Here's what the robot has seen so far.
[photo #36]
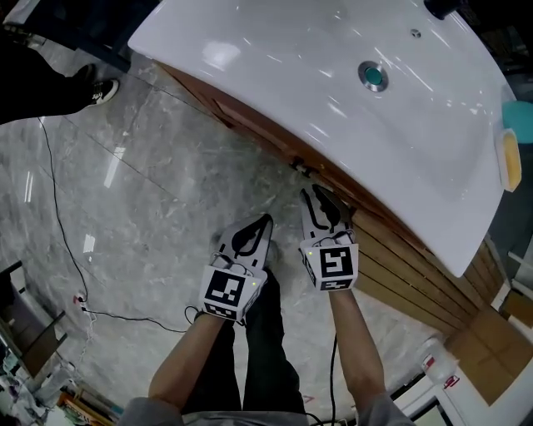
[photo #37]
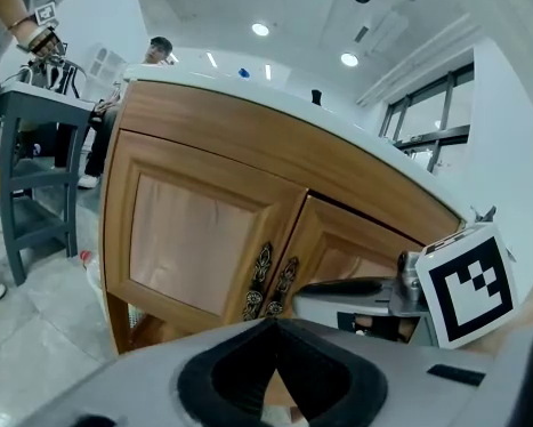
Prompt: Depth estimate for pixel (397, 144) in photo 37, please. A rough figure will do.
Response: 3.65 m.

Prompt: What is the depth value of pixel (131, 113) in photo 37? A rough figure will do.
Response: 0.19 m.

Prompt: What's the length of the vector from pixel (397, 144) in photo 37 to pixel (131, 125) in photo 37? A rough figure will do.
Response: 5.22 m.

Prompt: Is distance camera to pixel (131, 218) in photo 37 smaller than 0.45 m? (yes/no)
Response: Yes.

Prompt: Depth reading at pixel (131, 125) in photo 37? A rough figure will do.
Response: 0.19 m.

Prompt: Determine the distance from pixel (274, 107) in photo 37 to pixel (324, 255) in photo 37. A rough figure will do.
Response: 0.19 m.

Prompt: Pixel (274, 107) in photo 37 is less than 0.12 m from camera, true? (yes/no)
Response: No.

